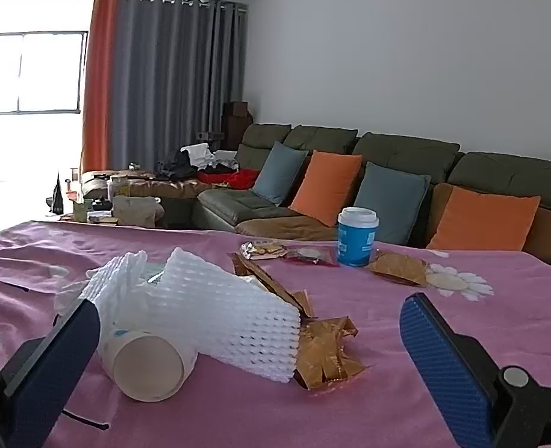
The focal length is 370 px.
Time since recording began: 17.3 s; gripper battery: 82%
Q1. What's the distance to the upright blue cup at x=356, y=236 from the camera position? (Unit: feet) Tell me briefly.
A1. 1.7 feet from the camera.

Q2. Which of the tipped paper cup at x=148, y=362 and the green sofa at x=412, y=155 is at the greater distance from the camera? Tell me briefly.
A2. Probably the green sofa.

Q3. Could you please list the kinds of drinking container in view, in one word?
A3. Cups

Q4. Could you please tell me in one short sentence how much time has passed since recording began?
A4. It has been 17.3 s since recording began.

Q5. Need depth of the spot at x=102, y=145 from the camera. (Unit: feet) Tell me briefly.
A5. Depth: 11.7 feet.

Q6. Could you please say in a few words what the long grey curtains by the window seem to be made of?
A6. Woven fabric

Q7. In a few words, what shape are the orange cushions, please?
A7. Roughly square

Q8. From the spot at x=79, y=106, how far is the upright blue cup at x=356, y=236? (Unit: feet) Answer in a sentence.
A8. I get 13.3 feet.

